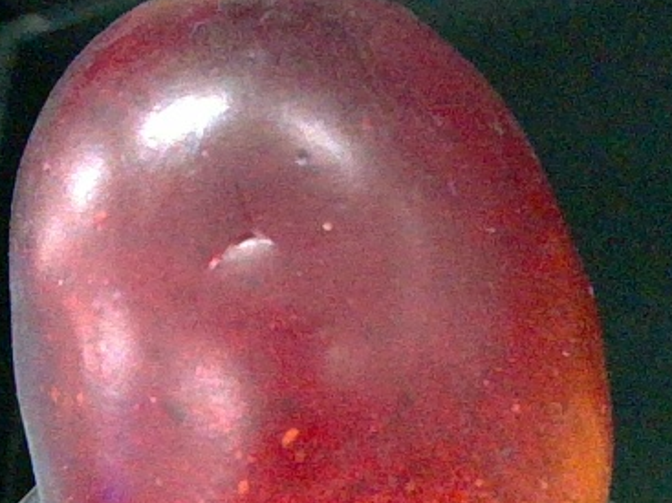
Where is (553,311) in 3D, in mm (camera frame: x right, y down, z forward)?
(20, 6, 71)

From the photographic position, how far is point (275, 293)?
64 millimetres

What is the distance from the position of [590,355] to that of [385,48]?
3.6 cm

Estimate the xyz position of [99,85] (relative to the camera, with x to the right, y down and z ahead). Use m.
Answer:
(-0.024, -0.017, 0.073)

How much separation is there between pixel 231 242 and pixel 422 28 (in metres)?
0.035

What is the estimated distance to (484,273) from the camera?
0.221 feet

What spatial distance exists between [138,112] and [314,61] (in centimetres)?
1.7

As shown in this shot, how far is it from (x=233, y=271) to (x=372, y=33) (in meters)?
0.029

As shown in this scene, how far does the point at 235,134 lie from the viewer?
6.7cm

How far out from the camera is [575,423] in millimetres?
70

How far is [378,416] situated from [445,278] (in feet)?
0.044

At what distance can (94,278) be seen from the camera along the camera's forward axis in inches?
2.52

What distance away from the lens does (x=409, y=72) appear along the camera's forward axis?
0.074m

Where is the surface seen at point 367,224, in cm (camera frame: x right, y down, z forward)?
(0.3, -0.2, 6.5)

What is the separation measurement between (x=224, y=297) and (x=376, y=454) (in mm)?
19

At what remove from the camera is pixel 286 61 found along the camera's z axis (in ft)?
0.231

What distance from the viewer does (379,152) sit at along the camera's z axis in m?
0.068

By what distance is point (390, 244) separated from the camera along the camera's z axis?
0.214ft
